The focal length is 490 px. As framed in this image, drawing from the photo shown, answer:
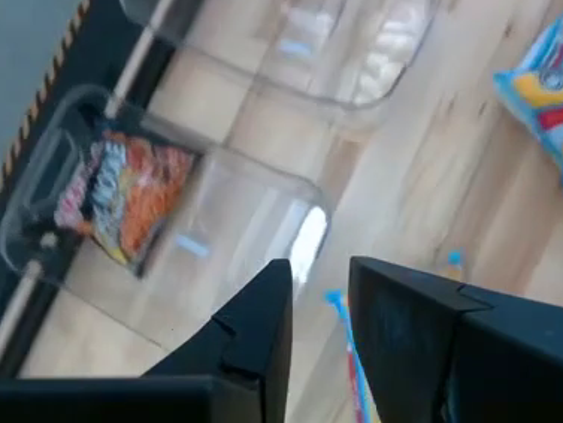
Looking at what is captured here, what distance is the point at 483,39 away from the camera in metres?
0.45

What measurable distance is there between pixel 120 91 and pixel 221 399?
518mm

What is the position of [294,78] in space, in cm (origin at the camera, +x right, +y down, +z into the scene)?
(1.3, -13.3, 48.1)

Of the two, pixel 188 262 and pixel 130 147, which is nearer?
pixel 130 147

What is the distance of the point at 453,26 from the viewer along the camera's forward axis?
453mm

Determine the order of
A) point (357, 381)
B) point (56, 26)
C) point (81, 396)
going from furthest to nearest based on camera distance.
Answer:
point (56, 26)
point (357, 381)
point (81, 396)

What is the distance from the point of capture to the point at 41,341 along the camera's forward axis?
508 millimetres

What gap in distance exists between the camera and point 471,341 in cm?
6.2

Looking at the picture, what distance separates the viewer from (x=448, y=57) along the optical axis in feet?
1.48

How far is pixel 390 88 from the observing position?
0.46 meters

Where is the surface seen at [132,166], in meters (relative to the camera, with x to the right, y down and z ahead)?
(-0.137, -0.041, 0.438)

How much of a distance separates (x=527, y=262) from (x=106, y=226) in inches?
14.69

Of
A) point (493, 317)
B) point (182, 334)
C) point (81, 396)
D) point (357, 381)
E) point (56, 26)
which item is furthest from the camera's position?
point (56, 26)

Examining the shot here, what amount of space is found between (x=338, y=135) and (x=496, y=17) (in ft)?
0.60

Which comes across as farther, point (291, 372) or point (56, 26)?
point (56, 26)

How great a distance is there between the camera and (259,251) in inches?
18.41

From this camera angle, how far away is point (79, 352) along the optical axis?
1.629ft

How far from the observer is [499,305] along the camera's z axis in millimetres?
68

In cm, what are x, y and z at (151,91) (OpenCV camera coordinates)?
(-14.0, -12.9, 51.4)

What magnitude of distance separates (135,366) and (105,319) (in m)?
0.06

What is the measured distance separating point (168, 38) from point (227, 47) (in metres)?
0.07

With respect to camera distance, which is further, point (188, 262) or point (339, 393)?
point (188, 262)

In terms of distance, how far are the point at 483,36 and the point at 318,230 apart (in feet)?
0.78
